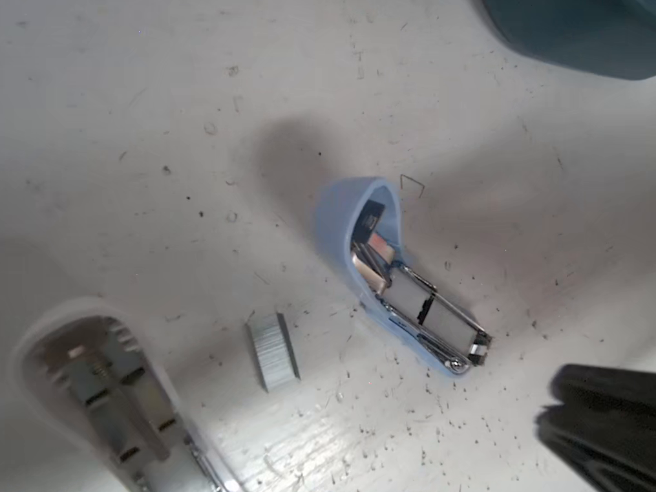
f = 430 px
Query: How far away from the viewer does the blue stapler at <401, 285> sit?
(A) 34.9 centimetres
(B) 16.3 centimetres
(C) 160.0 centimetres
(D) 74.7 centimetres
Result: (B)
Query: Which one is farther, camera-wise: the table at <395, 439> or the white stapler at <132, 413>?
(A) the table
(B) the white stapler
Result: (A)
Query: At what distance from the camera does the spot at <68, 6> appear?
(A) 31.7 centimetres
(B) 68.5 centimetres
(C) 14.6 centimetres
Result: (C)
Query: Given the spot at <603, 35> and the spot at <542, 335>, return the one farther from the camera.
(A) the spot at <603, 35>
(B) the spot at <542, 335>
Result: (B)
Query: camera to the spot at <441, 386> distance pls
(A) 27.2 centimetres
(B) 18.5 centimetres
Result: (B)
